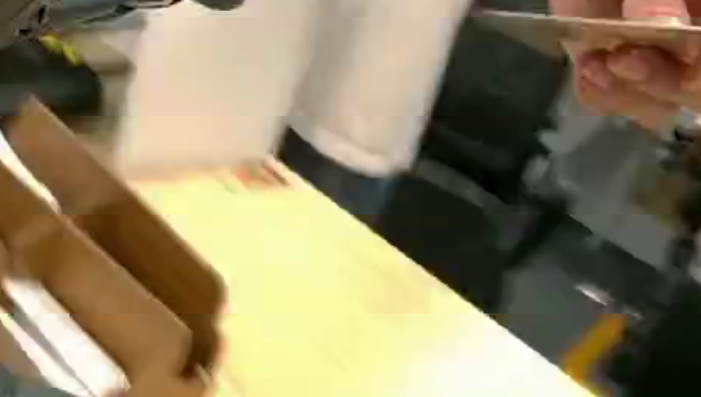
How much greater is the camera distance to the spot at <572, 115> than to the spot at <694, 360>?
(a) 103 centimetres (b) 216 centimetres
(b) 216 centimetres
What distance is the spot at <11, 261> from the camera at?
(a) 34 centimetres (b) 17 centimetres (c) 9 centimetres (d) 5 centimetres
(a) 34 centimetres
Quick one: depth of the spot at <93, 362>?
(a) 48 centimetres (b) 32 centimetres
(b) 32 centimetres
